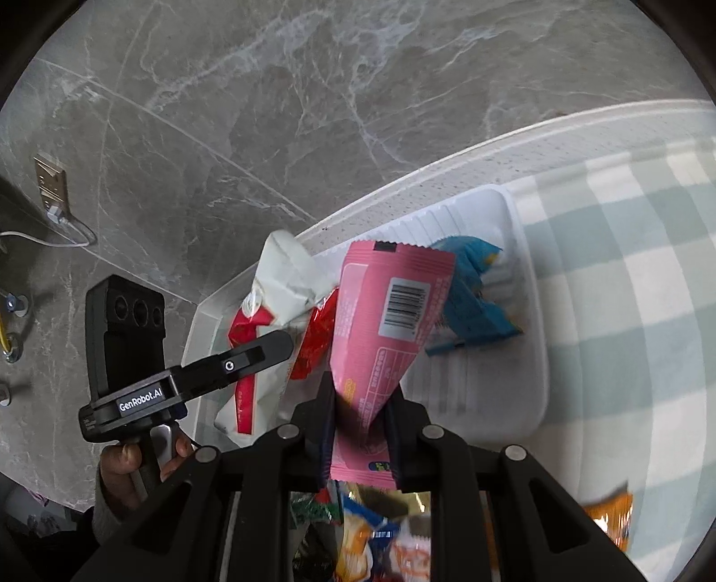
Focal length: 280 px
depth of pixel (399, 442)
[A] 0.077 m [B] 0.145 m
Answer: [A] 0.077 m
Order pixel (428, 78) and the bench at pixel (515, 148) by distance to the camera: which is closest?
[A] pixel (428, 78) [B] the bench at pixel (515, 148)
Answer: [A] pixel (428, 78)
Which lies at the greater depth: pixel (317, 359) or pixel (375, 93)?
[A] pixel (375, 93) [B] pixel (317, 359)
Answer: [B] pixel (317, 359)
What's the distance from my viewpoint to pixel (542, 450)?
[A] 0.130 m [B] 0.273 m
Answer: [A] 0.130 m
